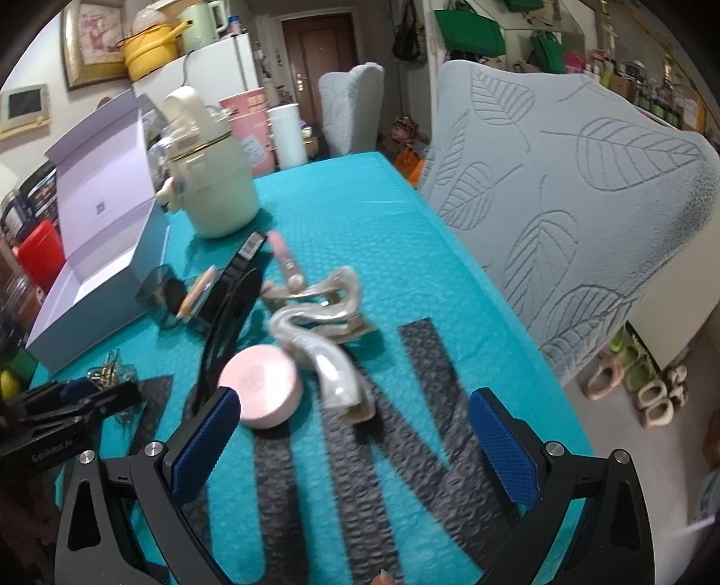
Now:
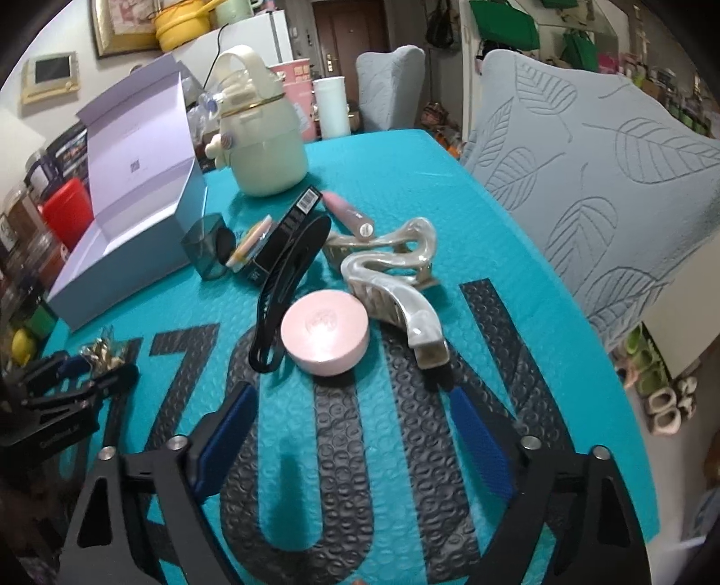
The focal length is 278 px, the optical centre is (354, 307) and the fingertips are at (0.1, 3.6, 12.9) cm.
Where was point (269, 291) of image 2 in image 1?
[210, 347]
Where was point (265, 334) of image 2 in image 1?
[207, 390]
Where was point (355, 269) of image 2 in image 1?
[281, 326]
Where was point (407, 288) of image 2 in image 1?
[326, 346]
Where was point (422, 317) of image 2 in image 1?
[337, 378]
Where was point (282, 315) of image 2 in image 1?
[220, 372]
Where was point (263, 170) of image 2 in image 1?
[214, 213]
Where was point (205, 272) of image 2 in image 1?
[162, 321]
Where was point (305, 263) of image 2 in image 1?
[243, 316]
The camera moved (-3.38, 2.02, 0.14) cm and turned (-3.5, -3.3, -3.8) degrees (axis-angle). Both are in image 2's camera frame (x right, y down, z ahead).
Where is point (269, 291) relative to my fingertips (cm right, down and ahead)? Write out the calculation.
Same point in image 1: (210, 347)
Lens distortion: too large to triangulate
Depth by eye ≈ 17.9 cm
Right of the camera ≈ -5.7 cm
Down from the camera ≈ -1.0 cm
From the fingertips = (right, down, depth) − fingertips = (-5.7, -1.0, 17.9) − (0.1, 3.6, 12.9) = (-5.8, -4.6, 5.0) cm
Between the fingers? no
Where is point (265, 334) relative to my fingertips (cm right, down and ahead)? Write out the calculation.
Same point in image 1: (207, 390)
Lens distortion: too large to triangulate
Depth by eye ≈ 15.6 cm
Right of the camera ≈ -5.2 cm
Down from the camera ≈ 1.6 cm
From the fingertips = (right, down, depth) − fingertips = (-5.2, 1.6, 15.6) − (0.1, 3.6, 12.9) = (-5.3, -2.0, 2.7) cm
Between the fingers? no
